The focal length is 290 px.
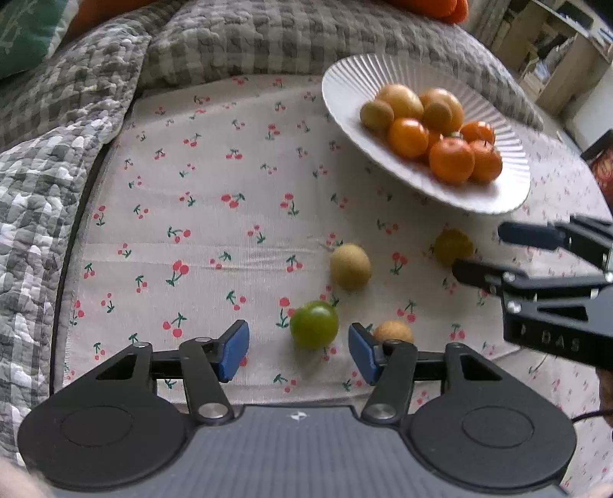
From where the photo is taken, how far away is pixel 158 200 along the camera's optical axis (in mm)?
198

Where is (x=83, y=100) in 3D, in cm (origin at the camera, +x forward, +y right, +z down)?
(18.8, -21.2, -16.0)

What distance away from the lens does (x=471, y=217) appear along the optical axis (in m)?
0.22

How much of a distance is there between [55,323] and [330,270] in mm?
205

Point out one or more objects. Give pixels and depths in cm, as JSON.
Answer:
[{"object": "white ribbed plate", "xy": [345, 77], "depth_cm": 22.2}, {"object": "small tan fruit", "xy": [394, 331], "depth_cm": 15.4}, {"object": "green fruit", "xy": [314, 325], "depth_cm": 15.3}, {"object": "dull yellow fruit", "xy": [453, 246], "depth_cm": 18.2}, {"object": "pale yellow fruit", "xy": [349, 267], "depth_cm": 17.0}, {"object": "cherry-print cloth", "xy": [215, 215], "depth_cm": 19.7}]

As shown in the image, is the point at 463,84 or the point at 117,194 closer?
the point at 117,194

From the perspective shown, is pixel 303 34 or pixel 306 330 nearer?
pixel 306 330

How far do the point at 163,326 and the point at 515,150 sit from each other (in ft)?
1.12

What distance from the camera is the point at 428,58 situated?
0.26 metres

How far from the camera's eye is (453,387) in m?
0.06

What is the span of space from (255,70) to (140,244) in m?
0.22

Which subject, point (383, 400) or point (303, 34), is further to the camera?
point (303, 34)

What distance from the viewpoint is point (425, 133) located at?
191 mm

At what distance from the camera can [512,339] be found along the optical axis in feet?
0.33

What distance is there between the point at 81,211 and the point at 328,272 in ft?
0.67

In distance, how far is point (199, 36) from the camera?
8.44 inches

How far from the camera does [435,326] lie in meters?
0.18

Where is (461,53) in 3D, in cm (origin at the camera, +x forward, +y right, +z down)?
(26.0, 22.0, -28.0)
